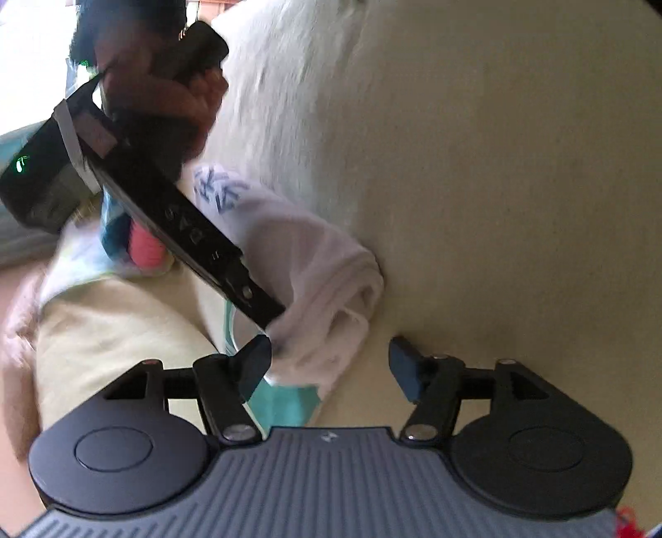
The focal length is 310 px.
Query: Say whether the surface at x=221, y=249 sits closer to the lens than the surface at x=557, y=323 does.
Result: no
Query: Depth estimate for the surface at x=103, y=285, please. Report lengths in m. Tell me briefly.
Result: Approximately 0.546 m.
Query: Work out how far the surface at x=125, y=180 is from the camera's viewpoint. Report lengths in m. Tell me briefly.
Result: Close to 0.107 m.
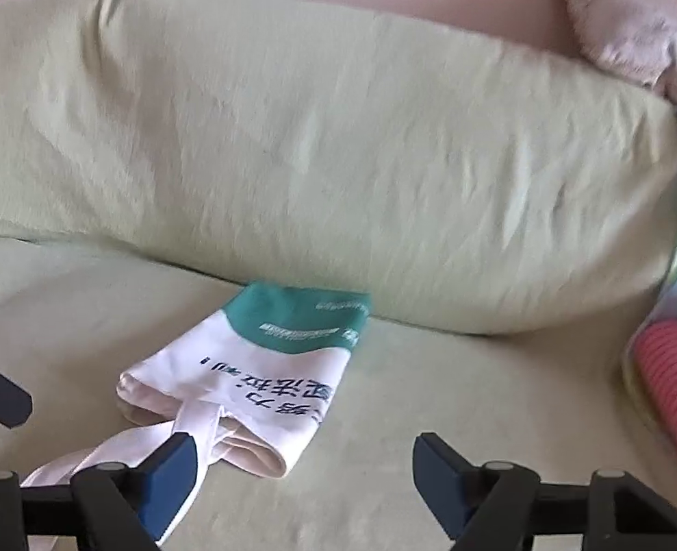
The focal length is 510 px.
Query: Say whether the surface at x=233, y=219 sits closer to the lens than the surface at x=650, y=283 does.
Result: no
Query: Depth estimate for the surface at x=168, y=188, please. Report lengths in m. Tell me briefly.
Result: Approximately 0.704 m.
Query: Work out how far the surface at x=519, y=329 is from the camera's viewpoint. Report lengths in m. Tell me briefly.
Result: Close to 0.658 m.
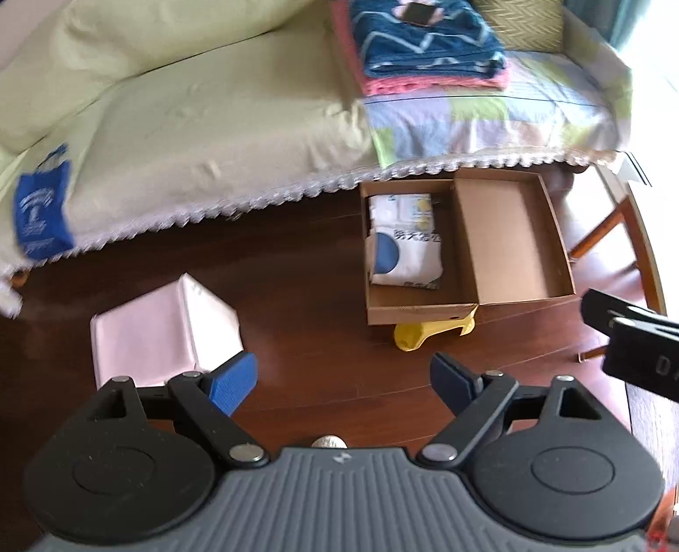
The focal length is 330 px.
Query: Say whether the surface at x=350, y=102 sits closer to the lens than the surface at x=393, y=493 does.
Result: no
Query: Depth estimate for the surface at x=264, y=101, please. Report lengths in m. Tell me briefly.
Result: Approximately 0.718 m.
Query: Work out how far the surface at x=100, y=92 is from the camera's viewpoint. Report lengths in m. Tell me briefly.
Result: Close to 0.887 m.
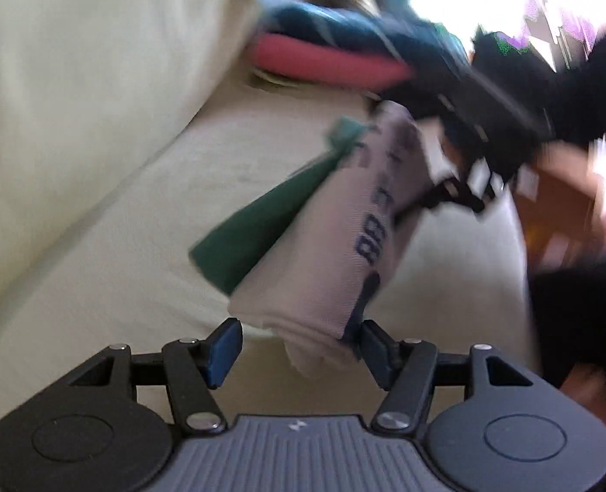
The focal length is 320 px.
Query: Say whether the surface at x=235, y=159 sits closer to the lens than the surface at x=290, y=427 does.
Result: no
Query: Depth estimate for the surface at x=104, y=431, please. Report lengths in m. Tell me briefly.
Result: Approximately 0.049 m.
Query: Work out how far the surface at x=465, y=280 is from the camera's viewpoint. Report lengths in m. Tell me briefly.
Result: Close to 0.289 m.
